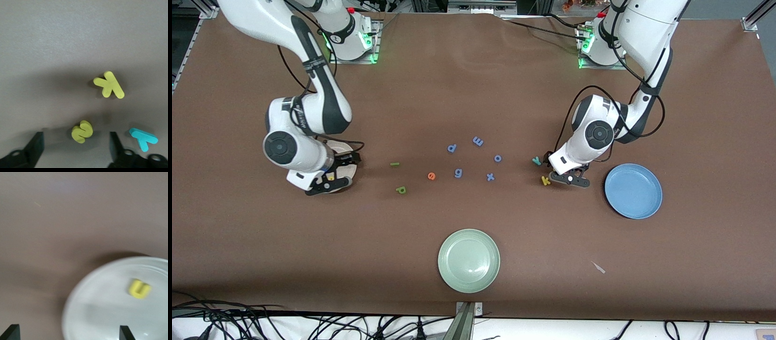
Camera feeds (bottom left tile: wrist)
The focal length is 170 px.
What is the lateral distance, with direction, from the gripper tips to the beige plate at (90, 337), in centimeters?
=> right 2.4 centimeters
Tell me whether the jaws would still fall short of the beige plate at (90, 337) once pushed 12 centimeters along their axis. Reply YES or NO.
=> NO
